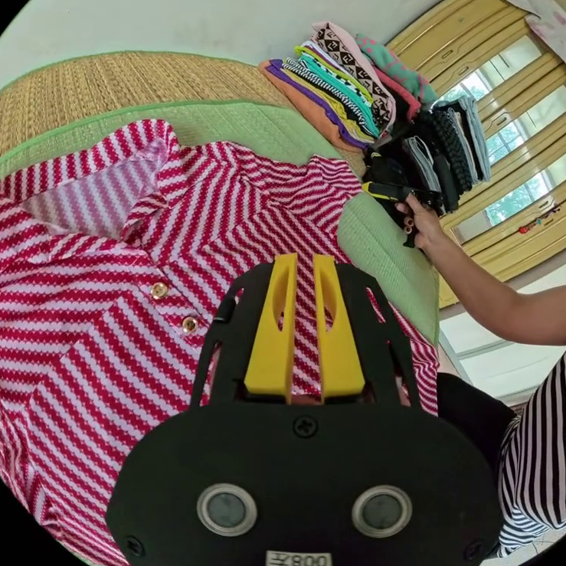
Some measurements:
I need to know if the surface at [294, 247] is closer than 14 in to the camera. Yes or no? yes
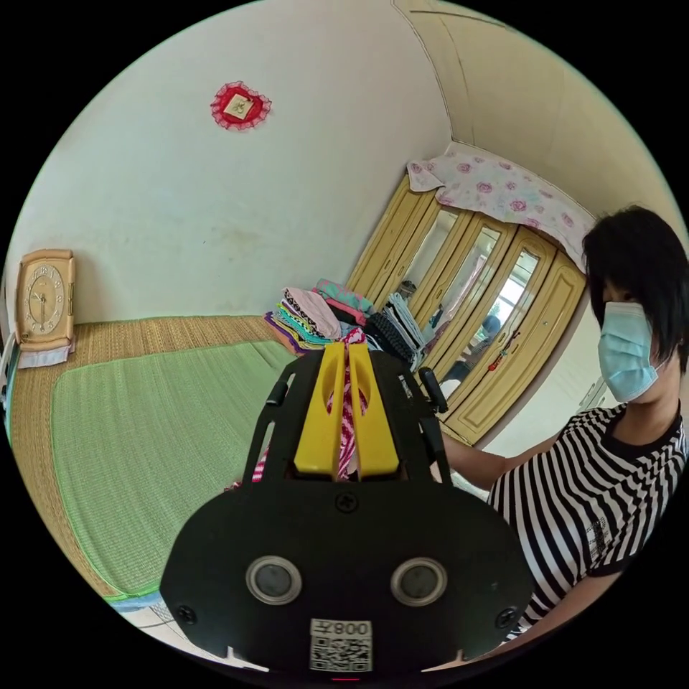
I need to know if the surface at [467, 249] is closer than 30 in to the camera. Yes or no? no
